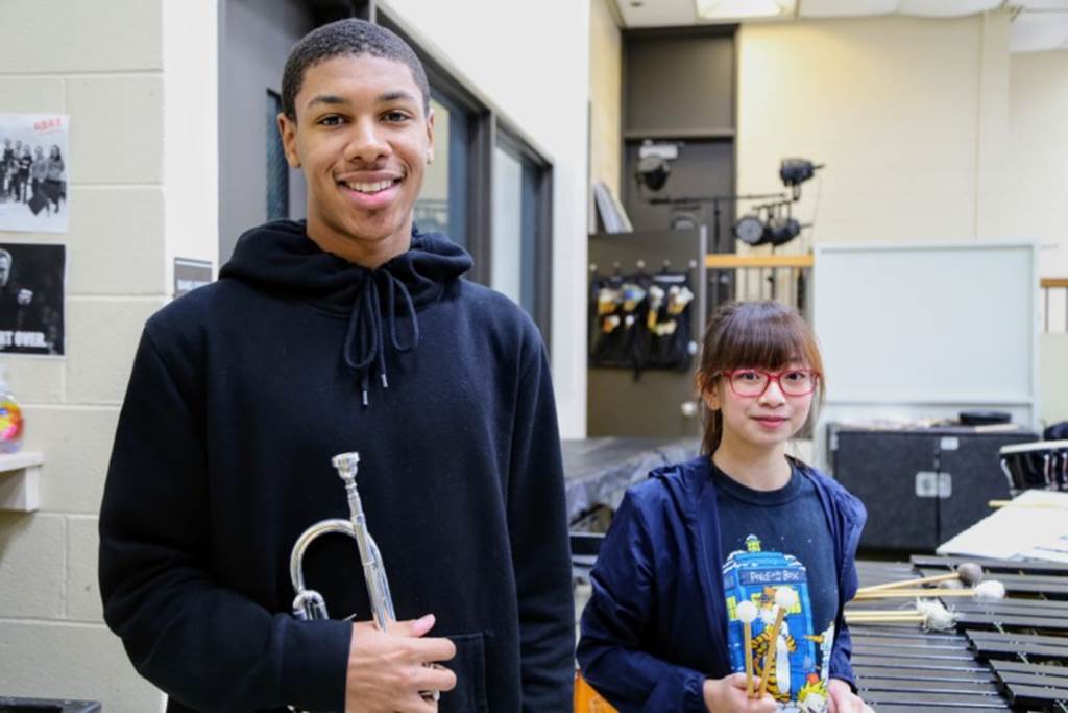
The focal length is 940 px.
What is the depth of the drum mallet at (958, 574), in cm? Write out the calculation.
Edge pixels: (858, 588), (983, 578)
True span: about 27.3 cm
Span in the image = sqrt((983 - 858)^2 + (588 - 578)^2) = 125 px
Distance from the camera = focal length * true span / span in the image = 940 * 27.3 / 125 = 205.3 cm
